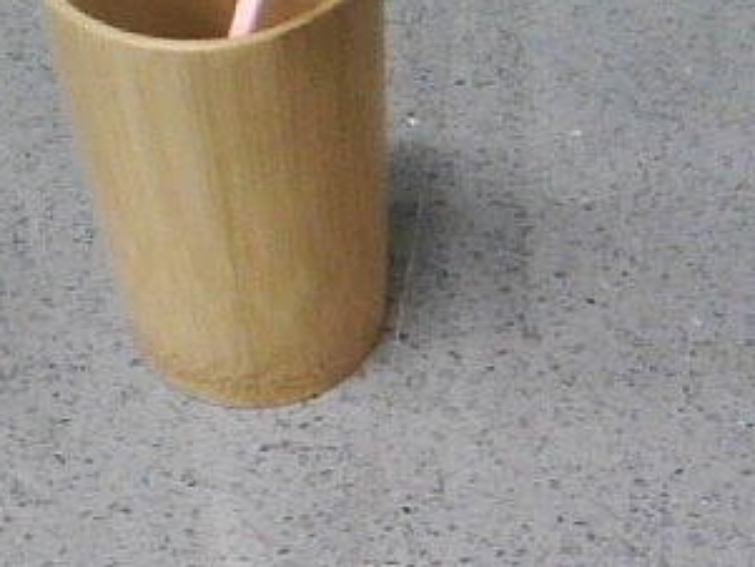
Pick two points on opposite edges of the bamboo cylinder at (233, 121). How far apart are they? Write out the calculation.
True size ≈ 7.4 cm
Endpoints: (84, 161), (385, 82)
Size in pixels = √((385 - 84)² + (161 - 82)²) = 311 px
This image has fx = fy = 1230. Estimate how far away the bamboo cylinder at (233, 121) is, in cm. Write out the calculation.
Distance = focal length × true size / size in pixels = 1230 × 7.4 / 311 = 29.3 cm
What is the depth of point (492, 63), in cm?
46.4
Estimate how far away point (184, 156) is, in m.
0.28
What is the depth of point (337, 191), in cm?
30.5
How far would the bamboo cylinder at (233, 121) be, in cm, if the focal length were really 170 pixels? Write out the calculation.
Distance = focal length × true size / size in pixels = 170 × 7.4 / 311 = 4.0 cm
